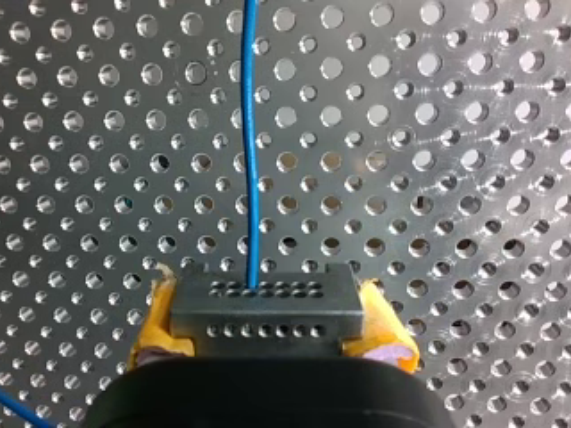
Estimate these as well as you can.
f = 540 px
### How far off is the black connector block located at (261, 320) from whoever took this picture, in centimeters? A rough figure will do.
Roughly 11 centimeters

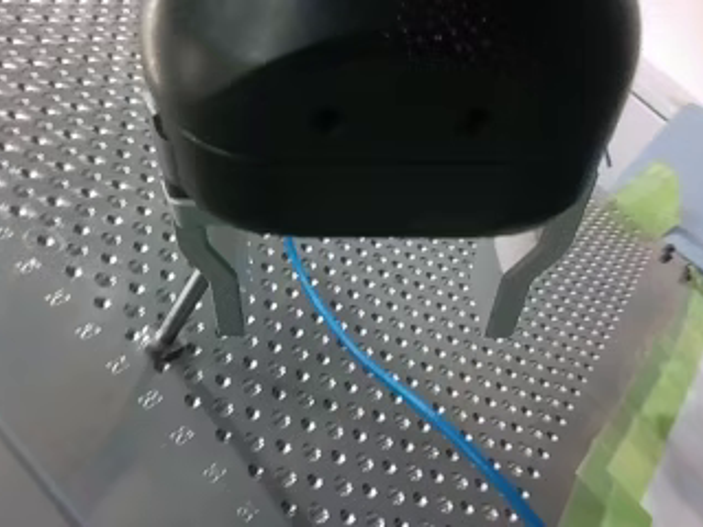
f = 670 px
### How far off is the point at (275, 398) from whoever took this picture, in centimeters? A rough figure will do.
Roughly 31 centimeters

